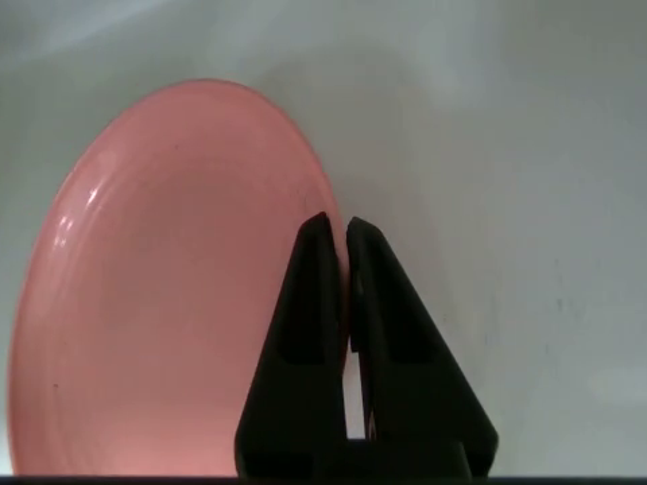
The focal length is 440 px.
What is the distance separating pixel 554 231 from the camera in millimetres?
137

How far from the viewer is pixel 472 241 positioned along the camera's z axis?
0.146 metres

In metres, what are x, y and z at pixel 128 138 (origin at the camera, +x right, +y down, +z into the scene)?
(-0.078, -0.041, 0.171)

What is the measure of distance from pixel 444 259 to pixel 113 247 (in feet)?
0.429

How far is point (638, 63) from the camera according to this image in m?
0.157

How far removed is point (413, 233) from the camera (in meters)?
0.155

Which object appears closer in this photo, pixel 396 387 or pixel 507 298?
pixel 396 387

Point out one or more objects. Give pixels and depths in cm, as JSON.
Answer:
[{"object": "plate", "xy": [163, 270], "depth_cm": 17.0}]

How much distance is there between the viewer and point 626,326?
0.384 ft

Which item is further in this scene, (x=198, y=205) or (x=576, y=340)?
(x=198, y=205)

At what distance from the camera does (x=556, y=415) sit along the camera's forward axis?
11.3cm

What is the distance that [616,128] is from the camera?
148 millimetres

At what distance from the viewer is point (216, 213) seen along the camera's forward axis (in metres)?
0.160

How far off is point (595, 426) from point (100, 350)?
0.170m

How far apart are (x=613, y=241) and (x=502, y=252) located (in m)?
0.030

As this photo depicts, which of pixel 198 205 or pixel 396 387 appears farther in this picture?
pixel 198 205

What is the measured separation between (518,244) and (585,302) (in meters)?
0.025

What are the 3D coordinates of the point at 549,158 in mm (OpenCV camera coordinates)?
(76, -29, 151)
